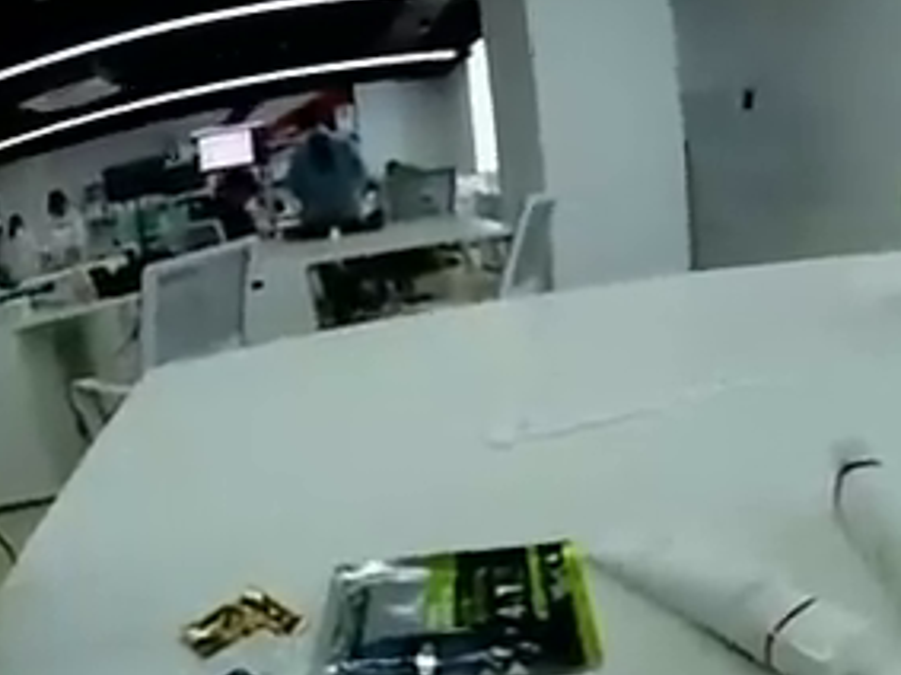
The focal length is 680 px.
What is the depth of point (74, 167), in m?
4.748
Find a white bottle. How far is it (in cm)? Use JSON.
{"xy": [893, 539], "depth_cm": 33.5}
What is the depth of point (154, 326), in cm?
156.6
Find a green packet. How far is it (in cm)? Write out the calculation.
Pixel: (450, 609)
Edge pixels: (317, 633), (589, 606)
Apparent size = sqrt((589 - 317)^2 + (633 - 606)^2) = 273 px
True size: about 16.1 cm
Distance = focal length * true size / apparent size = 680 * 16.1 / 273 = 40.1 cm
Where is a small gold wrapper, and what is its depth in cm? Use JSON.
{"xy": [224, 619], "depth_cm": 39.3}
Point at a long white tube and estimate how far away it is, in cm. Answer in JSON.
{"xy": [737, 606], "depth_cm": 32.5}
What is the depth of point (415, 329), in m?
1.057
